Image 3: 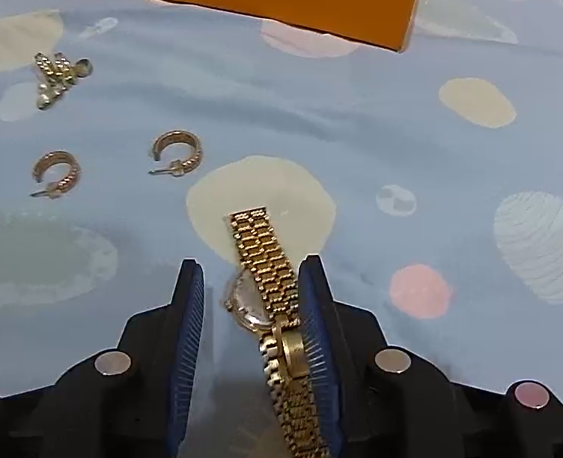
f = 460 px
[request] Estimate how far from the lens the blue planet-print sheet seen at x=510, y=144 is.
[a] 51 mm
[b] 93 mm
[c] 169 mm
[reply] c
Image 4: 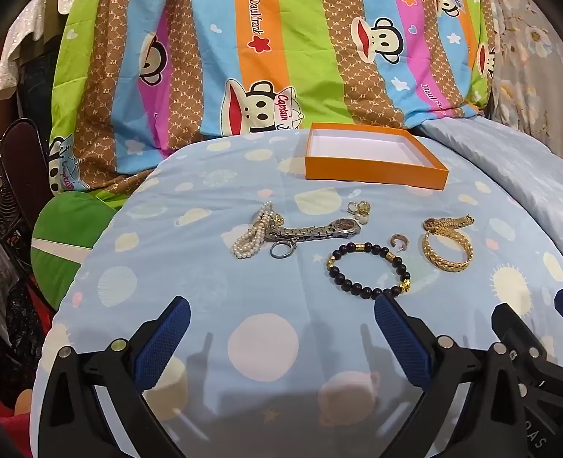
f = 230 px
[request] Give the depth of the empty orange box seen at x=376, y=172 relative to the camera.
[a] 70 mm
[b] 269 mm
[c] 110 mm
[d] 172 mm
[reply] b
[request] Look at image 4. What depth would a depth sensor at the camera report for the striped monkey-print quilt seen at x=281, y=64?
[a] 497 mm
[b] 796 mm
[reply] a
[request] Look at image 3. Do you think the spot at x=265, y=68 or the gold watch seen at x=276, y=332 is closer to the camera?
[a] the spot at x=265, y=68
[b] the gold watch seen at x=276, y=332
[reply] b
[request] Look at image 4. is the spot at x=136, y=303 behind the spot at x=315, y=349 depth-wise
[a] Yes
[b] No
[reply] a
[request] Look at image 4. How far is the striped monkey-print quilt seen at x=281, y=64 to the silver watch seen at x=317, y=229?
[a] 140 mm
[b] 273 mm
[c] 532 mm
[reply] c
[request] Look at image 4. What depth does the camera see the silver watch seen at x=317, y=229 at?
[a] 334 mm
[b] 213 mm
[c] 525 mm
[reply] b
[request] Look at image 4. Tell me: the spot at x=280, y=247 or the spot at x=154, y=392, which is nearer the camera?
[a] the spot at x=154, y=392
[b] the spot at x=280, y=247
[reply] a
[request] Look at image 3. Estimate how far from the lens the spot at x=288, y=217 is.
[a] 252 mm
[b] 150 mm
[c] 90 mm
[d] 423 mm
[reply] b
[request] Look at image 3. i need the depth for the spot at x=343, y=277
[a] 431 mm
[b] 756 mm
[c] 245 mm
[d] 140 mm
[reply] d
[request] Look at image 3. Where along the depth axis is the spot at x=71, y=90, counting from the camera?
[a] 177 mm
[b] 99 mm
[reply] a
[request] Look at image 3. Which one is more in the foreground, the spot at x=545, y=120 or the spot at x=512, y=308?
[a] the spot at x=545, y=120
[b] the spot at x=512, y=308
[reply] b
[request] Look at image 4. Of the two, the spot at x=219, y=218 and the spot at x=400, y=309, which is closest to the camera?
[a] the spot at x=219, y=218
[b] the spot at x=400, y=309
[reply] b
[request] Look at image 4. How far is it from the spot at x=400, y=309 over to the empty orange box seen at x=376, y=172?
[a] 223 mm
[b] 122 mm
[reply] a
